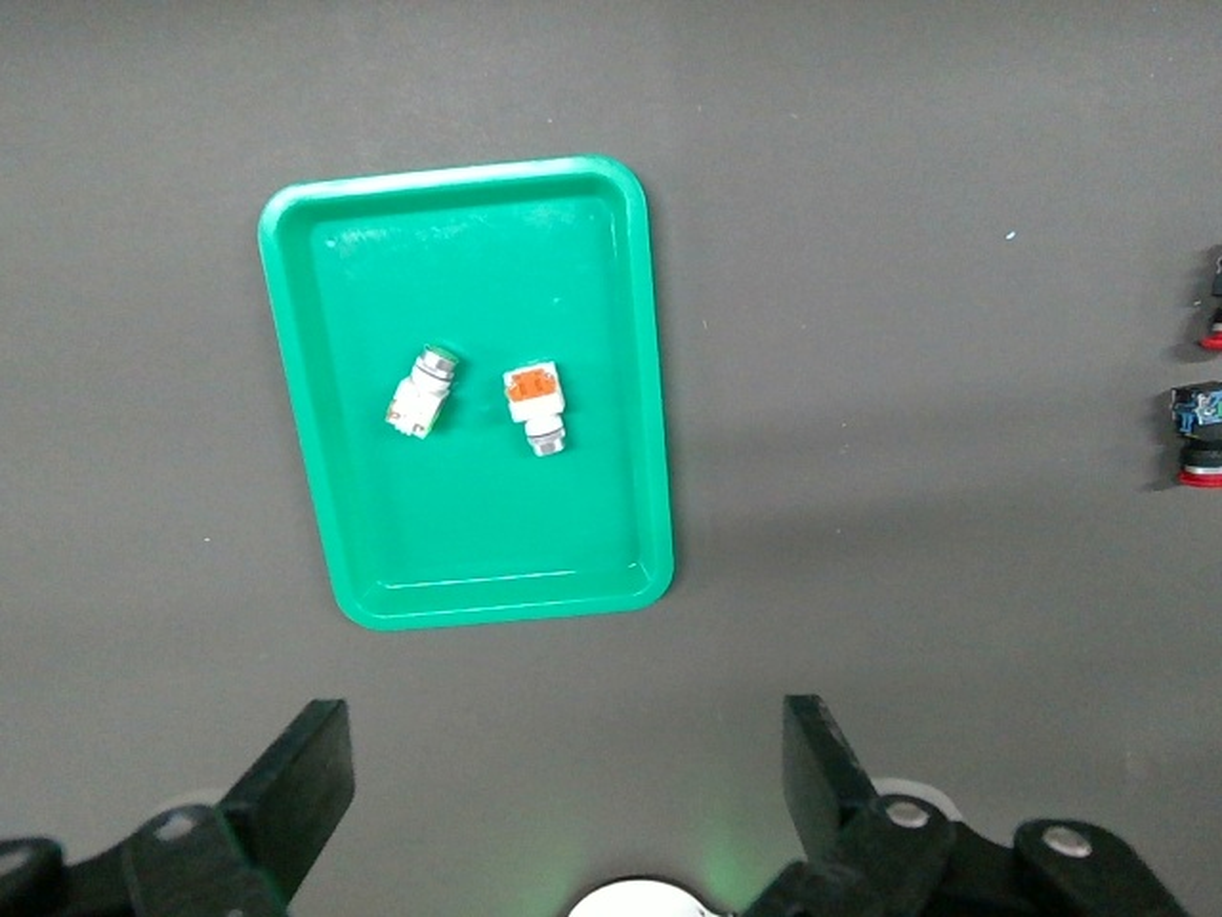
The green tray is approximately 26.4 centimeters in width.
The range from the camera to the green tray is 58.5 centimeters.
